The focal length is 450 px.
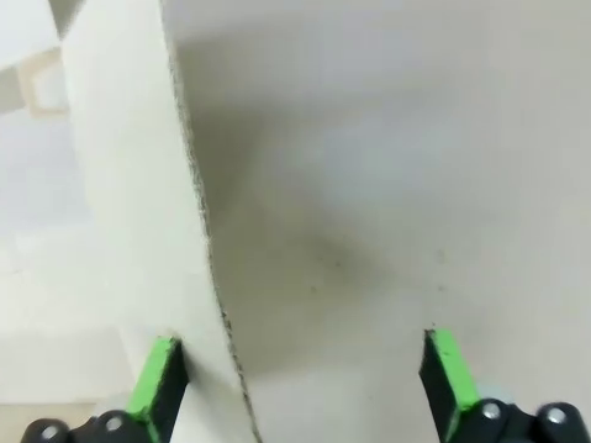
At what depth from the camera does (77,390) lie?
1.074 ft

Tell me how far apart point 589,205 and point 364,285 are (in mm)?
200

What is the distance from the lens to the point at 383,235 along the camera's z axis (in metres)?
0.313

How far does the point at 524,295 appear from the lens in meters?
0.322

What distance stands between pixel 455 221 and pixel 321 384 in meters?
0.159

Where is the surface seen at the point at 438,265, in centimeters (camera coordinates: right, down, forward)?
(10.5, 3.3, 31.7)

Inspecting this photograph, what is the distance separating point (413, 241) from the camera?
0.314m

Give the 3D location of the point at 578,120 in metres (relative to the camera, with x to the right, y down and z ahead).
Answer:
(0.227, -0.080, 0.304)

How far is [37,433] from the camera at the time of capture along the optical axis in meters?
0.084

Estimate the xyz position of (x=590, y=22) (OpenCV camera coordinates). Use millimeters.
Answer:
(248, -166, 293)

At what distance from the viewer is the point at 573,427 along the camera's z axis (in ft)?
0.266

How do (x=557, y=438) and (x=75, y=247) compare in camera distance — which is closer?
(x=557, y=438)

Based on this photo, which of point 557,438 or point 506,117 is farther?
point 506,117

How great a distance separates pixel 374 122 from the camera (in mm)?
302

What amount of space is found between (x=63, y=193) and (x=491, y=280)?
13.00 inches

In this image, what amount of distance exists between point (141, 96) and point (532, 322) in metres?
0.336

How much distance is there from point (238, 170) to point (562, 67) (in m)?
0.266

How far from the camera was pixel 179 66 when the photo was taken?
11.53 inches

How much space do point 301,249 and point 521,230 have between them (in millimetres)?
169

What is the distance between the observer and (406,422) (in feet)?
1.106

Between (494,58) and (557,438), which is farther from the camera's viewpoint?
(494,58)
